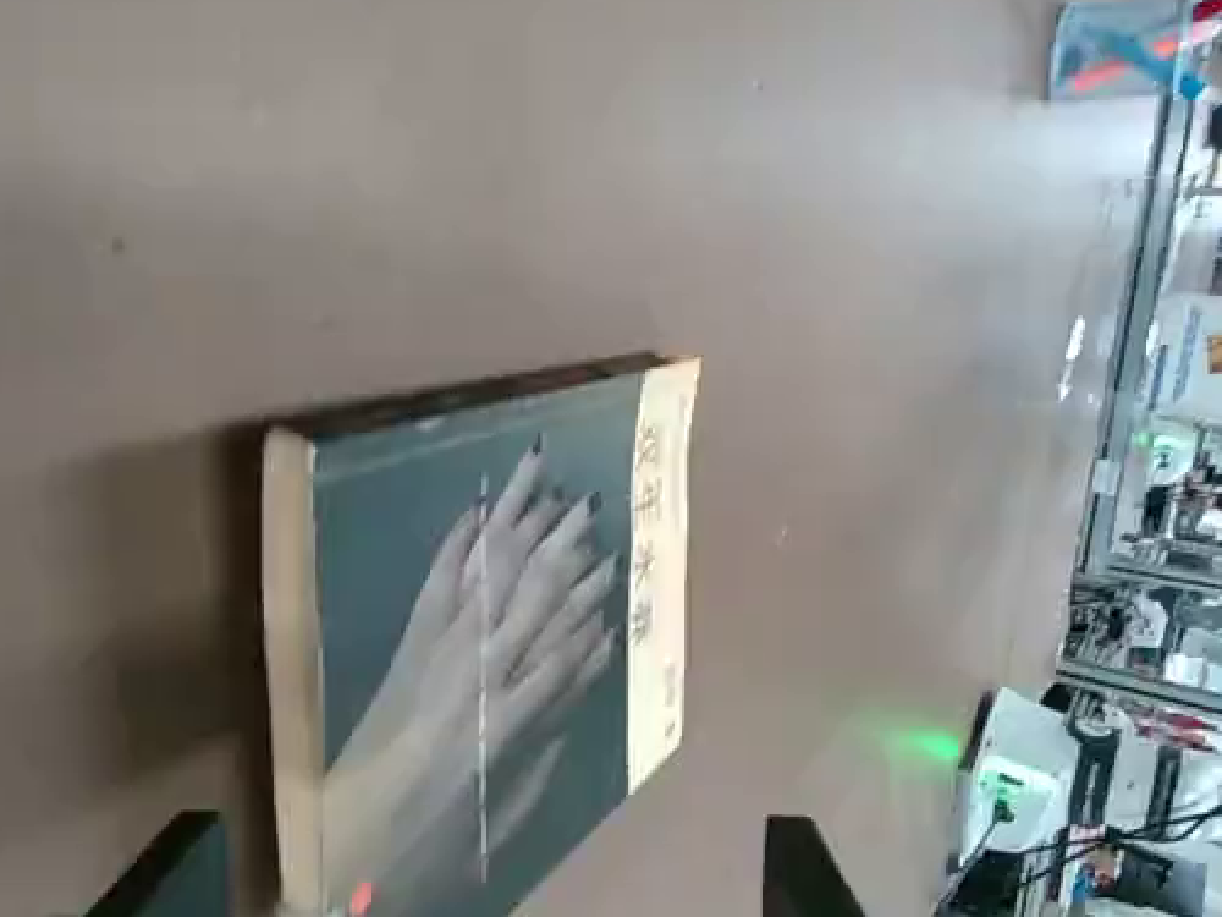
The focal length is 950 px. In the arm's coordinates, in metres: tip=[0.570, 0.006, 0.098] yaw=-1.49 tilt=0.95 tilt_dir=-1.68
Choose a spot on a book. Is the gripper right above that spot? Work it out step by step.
Book: at (475, 685)
Going straight down, the gripper lands at: (155, 676)
Offset right in the picture ≈ 0.075 m
Offset up in the picture ≈ -0.023 m
Picture right, in the arm's axes = (cos(yaw), sin(yaw)) = (cos(-1.49), sin(-1.49)) = (0.081, -0.997)
Picture up, in the arm's axes = (-sin(yaw), cos(yaw)) = (0.997, 0.081)
Move = offset right · picture right + offset up · picture up = 0.075 · (0.081, -0.997) + (-0.023) · (0.997, 0.081) = (-0.017, -0.077) m
Goal = tip + move = (0.570, 0.006) + (-0.017, -0.077) = (0.553, -0.071) m
Distance to move = √((-0.017)² + (-0.077)²) = 0.079 m
Lined up (within 0.02 m)? 0.079 ≥ 0.02, so no
